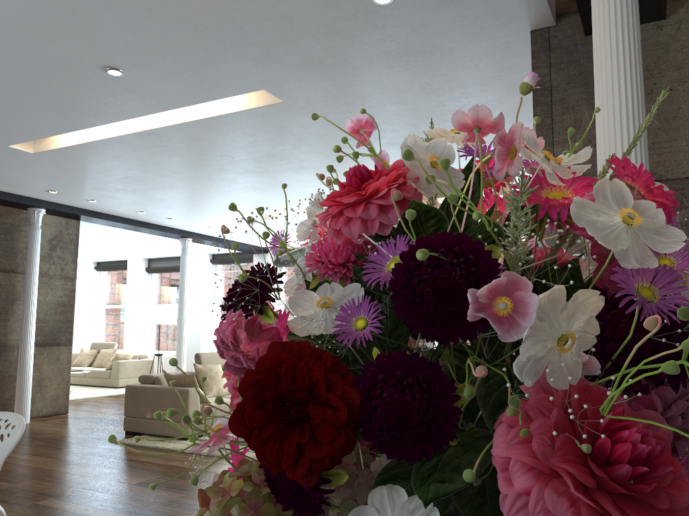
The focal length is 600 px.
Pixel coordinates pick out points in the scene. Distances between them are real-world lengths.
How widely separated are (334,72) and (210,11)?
102 cm

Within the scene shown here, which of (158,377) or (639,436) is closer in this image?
(639,436)

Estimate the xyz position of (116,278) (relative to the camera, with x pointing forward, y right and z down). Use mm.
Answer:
(15416, -5902, 530)

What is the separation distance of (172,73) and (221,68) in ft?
1.17

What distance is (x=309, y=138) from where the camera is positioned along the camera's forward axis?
544cm

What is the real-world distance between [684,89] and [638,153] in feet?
4.61

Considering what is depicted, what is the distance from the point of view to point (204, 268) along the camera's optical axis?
13638mm

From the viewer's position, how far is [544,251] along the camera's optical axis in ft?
2.16

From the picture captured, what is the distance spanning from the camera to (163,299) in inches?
574

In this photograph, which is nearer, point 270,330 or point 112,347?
point 270,330

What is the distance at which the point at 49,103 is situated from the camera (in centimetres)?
465

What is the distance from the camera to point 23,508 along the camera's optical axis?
4.18 meters

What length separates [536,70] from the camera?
3.43m

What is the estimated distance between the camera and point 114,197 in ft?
26.2

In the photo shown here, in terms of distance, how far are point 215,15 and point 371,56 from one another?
1016 mm

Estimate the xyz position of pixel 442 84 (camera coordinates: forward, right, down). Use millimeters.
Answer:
(4247, 697, -1233)

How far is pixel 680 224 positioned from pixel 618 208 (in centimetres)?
303

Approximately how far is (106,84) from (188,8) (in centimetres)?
134

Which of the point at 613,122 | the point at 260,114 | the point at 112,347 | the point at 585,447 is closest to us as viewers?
the point at 585,447

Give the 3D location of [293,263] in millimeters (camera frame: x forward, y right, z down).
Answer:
(12704, -1082, 107)

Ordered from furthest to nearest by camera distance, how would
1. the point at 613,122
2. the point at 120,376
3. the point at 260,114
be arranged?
the point at 120,376 → the point at 260,114 → the point at 613,122

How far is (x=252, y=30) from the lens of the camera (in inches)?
138

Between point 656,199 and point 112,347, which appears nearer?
point 656,199
